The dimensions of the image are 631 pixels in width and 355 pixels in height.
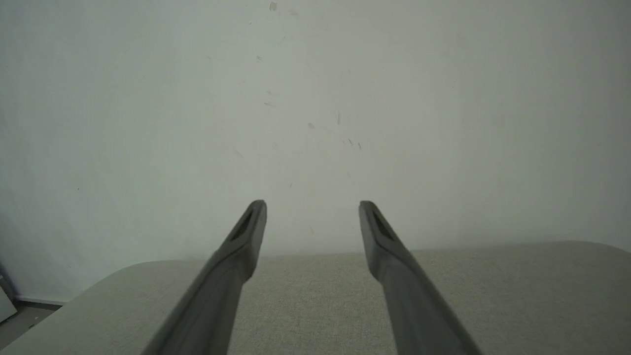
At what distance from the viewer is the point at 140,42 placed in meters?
0.578

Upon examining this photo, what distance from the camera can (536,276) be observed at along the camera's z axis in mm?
328

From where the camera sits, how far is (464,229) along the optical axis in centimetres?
53.5

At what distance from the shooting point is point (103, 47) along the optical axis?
0.606 m

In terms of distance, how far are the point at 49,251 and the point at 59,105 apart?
2.216ft

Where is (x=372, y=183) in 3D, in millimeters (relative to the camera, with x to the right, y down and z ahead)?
(131, 17, 550)

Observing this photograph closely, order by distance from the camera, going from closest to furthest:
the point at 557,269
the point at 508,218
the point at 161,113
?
the point at 557,269
the point at 508,218
the point at 161,113

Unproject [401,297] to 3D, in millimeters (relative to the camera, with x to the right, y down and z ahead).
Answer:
(24, 33, 66)

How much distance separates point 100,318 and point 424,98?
2.368 ft

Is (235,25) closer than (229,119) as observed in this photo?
Yes

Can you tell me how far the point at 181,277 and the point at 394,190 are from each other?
1.610 ft

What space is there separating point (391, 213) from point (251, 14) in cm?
52.6

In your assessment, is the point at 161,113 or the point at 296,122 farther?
the point at 161,113

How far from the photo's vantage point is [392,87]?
1.570 feet

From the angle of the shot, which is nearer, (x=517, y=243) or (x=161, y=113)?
(x=517, y=243)

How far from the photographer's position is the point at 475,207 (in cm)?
51.5

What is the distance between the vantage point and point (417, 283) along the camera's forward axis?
0.067m

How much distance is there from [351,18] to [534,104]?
14.74 inches

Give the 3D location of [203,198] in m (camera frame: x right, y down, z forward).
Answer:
(-0.306, 0.063, 0.673)

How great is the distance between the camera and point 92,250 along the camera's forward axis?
2.873 ft

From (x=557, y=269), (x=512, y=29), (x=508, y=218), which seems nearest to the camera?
(x=557, y=269)

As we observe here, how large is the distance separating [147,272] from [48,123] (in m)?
0.618

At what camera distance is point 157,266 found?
58.7 cm
